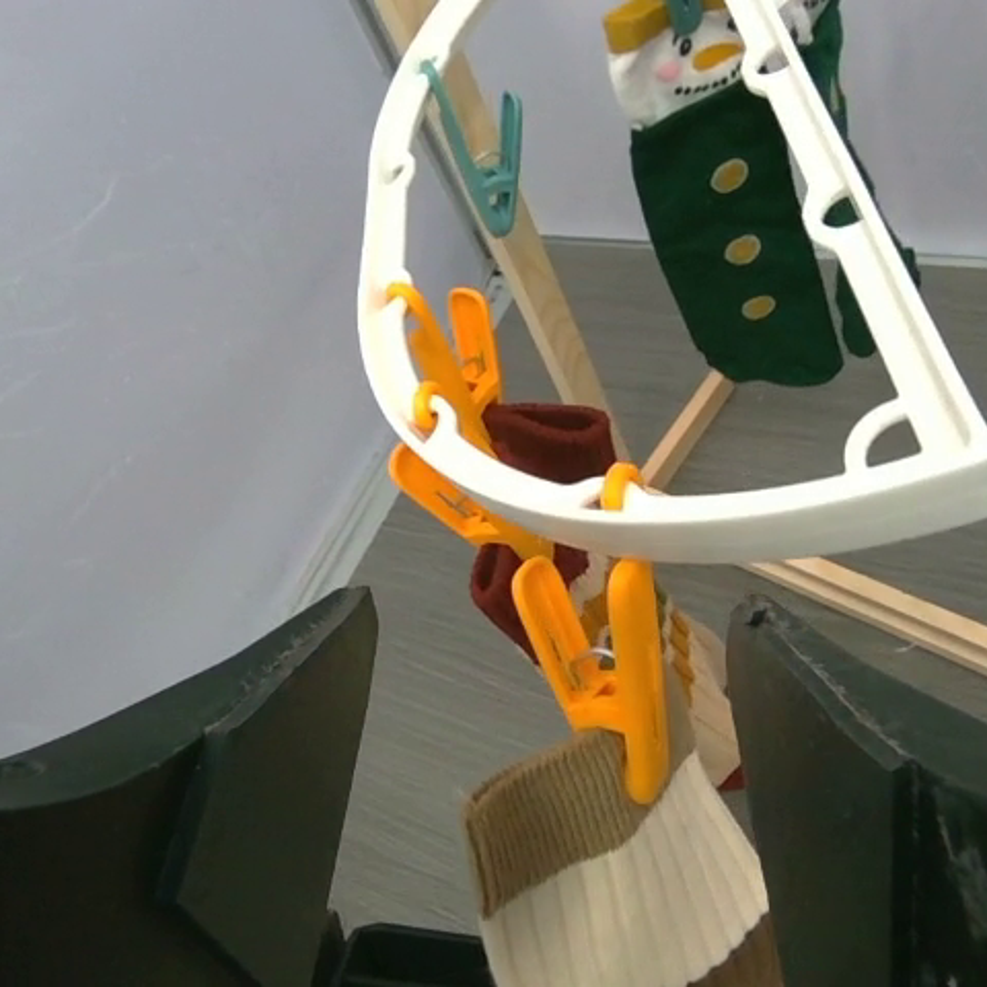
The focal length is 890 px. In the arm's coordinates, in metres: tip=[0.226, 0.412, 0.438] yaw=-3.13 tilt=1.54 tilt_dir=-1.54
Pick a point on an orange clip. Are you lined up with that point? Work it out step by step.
Orange clip: pixel (634, 698)
Where the gripper would land if lowered vertically: (638, 745)
Error right in the picture ≈ 0.002 m
Error up in the picture ≈ 0.008 m
Picture right, in the arm's axes = (cos(yaw), sin(yaw)) = (cos(-3.13), sin(-3.13)) = (-1.000, -0.012)
Picture up, in the arm's axes = (-sin(yaw), cos(yaw)) = (0.012, -1.000)
Move = error right · picture right + error up · picture up = 0.002 · (-1.000, -0.012) + 0.008 · (0.012, -1.000) = (-0.002, -0.008) m
Target = tip + move = (0.226, 0.412) + (-0.002, -0.008) = (0.224, 0.404) m
Distance to move = √((-0.002)² + (-0.008)²) = 0.008 m
Lined up (within 0.02 m)? 0.008 < 0.02, so yes
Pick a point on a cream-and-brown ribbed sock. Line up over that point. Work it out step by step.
Cream-and-brown ribbed sock: pixel (617, 883)
Where the gripper would land if lowered vertically: (638, 745)
Error right in the picture ≈ -0.013 m
Error up in the picture ≈ -0.021 m
Picture right, in the arm's axes = (cos(yaw), sin(yaw)) = (cos(-3.13), sin(-3.13)) = (-1.000, -0.012)
Picture up, in the arm's axes = (-sin(yaw), cos(yaw)) = (0.012, -1.000)
Move = error right · picture right + error up · picture up = -0.013 · (-1.000, -0.012) + (-0.021) · (0.012, -1.000) = (0.013, 0.021) m
Target = tip + move = (0.226, 0.412) + (0.013, 0.021) = (0.239, 0.433) m
Distance to move = √(0.013² + 0.021²) = 0.025 m
Lined up before moving (within 0.02 m)? 0.025 ≥ 0.02, so no
